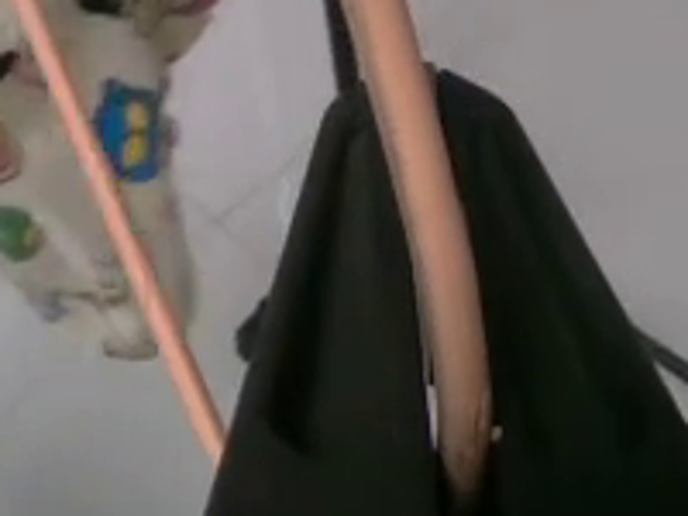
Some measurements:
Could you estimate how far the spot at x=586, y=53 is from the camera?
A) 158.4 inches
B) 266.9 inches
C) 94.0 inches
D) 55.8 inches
D
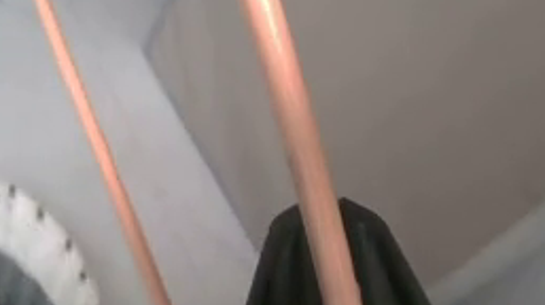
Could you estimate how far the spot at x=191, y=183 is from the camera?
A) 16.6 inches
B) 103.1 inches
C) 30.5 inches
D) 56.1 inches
D
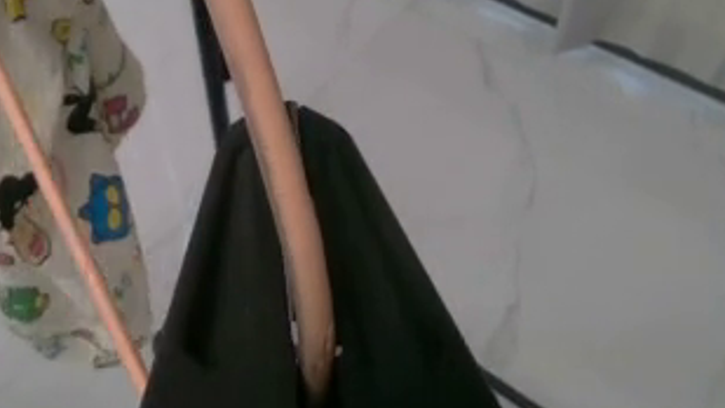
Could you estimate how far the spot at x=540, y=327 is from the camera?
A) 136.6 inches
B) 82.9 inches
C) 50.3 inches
C
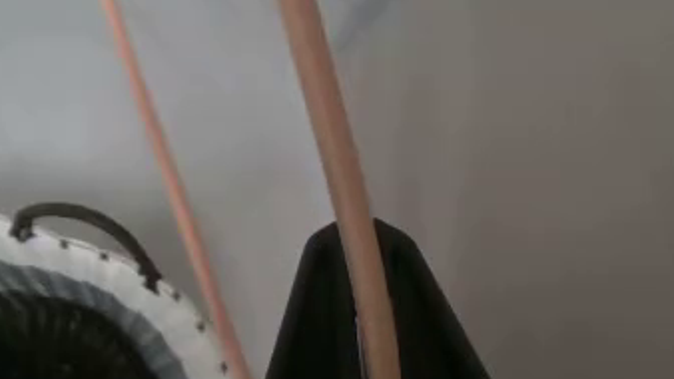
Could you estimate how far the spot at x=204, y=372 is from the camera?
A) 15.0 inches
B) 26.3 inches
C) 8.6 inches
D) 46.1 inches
B
